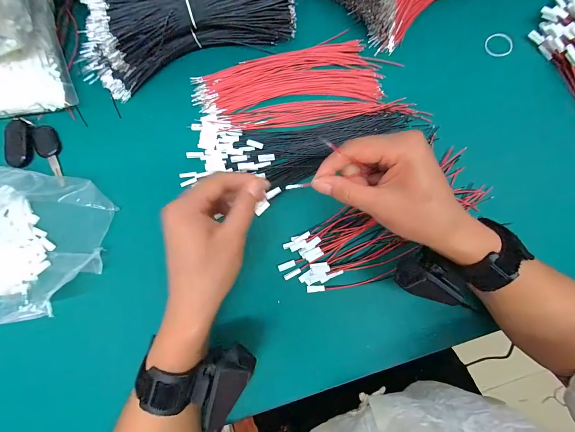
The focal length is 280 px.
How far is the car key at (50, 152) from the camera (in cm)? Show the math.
Endpoints: (50, 126), (61, 185)
True span: about 7.3 cm
Apparent span = sqrt((61 - 50)^2 + (185 - 126)^2) = 60 px
Distance = focal length * true span / apparent span = 280 * 7.3 / 60 = 34.1 cm
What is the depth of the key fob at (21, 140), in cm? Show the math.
Endpoints: (19, 118), (18, 168)
True span: about 5.9 cm
Apparent span = sqrt((19 - 18)^2 + (168 - 118)^2) = 50 px
Distance = focal length * true span / apparent span = 280 * 5.9 / 50 = 33.0 cm
